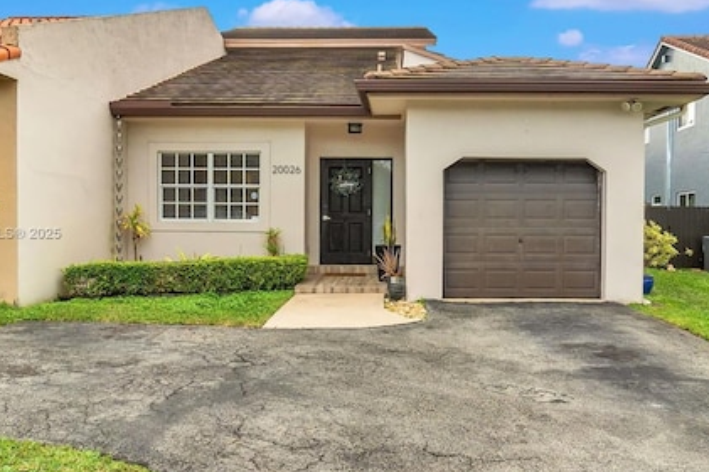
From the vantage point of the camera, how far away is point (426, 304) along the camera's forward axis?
949 cm

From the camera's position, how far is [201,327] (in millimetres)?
8032

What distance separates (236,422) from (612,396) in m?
3.20

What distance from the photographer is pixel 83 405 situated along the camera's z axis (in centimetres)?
484

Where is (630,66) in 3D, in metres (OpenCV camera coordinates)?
(4.84, -2.96, 9.93)

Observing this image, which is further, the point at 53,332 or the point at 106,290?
the point at 106,290

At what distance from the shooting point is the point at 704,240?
51.4ft

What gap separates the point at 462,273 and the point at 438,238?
759 millimetres

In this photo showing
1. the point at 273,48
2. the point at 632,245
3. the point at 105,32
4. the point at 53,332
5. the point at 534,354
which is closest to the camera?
the point at 534,354

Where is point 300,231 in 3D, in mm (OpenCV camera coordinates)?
(-1112, -86, 12269)

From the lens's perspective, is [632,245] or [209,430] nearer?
[209,430]

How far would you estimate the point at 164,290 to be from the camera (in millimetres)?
10559

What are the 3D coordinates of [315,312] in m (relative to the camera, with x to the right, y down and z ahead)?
(-0.59, 1.19, 9.06)

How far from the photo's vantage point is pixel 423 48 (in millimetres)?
17881

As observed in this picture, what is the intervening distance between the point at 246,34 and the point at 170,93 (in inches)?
271

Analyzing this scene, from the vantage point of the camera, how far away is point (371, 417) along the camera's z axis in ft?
14.9

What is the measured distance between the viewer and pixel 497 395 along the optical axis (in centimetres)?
507

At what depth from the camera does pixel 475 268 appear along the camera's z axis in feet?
32.5

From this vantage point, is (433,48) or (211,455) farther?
(433,48)

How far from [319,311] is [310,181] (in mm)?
4549

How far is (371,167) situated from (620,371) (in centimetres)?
818

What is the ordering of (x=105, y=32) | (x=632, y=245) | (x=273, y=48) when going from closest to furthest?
(x=632, y=245), (x=105, y=32), (x=273, y=48)

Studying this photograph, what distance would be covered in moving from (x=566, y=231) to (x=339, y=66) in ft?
27.7
